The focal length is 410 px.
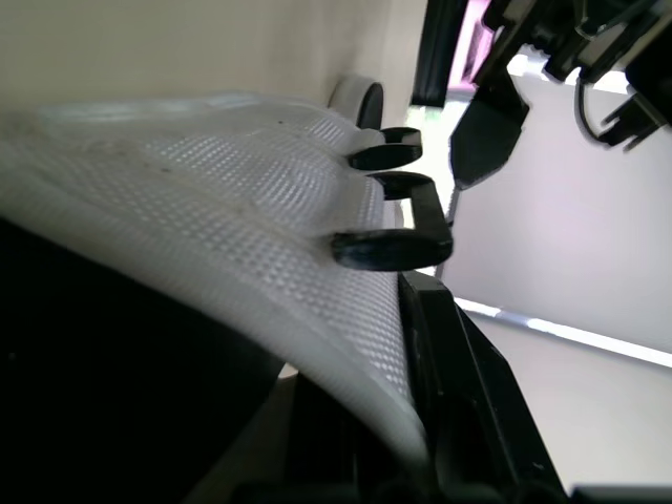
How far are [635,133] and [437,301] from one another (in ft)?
0.698

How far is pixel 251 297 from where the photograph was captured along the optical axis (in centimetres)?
5.6

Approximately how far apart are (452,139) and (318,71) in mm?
117

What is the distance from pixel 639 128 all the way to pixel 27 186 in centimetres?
26.0

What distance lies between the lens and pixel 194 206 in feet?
0.205

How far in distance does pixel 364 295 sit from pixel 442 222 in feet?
0.061

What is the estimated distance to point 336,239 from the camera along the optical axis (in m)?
0.067

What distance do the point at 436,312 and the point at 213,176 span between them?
4.5cm

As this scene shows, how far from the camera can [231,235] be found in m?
0.060

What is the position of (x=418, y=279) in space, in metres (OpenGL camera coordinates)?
(0.016, -0.005, -0.082)

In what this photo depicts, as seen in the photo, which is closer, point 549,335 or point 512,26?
point 512,26

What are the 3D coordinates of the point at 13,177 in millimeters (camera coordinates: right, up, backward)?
(-49, 11, -61)

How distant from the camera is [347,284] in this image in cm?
6.5

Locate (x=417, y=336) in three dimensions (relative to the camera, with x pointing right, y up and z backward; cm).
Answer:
(1.3, -1.3, -6.5)

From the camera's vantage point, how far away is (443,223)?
70 millimetres

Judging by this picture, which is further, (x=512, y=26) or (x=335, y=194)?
(x=512, y=26)

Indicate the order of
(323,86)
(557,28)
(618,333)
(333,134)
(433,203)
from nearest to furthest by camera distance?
(433,203)
(333,134)
(557,28)
(323,86)
(618,333)

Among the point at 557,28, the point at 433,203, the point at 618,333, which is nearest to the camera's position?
the point at 433,203

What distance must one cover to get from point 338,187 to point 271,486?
2.37 inches

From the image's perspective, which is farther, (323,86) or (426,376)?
(323,86)

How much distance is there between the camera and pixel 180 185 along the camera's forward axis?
0.066 metres

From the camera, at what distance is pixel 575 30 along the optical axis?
17.8 centimetres

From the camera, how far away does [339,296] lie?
0.062 meters
